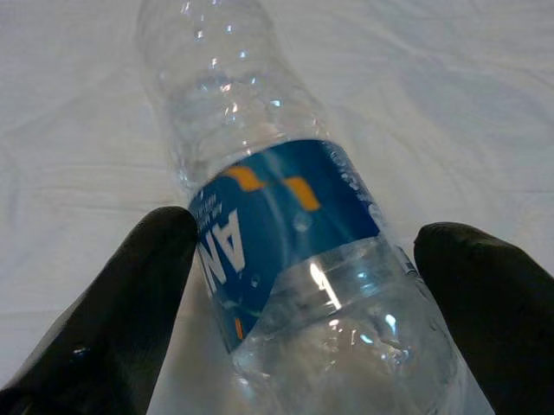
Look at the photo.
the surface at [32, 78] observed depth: 21 cm
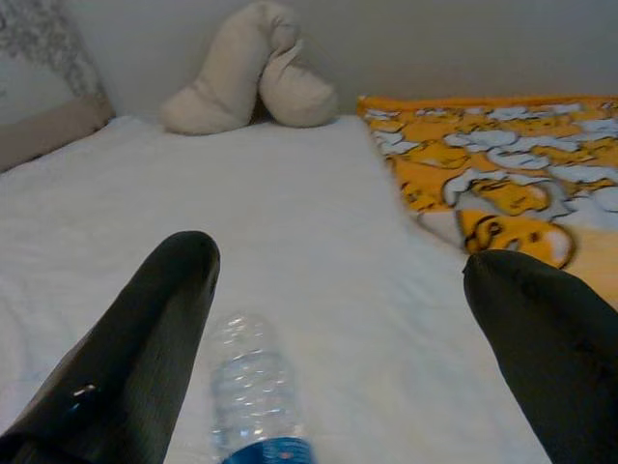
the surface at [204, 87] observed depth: 100 cm
